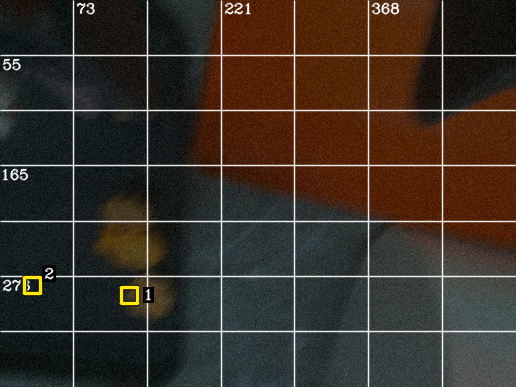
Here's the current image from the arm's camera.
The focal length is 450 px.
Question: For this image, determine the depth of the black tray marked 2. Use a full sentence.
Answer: The estimated depth of the black tray marked 2 from the camera is 0.428 m.

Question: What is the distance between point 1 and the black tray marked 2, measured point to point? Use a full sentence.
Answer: The direct distance between point 1 and the black tray marked 2 works out to 0.101 m.

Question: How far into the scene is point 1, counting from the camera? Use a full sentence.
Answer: The photo places point 1 at a depth of 0.404 m.

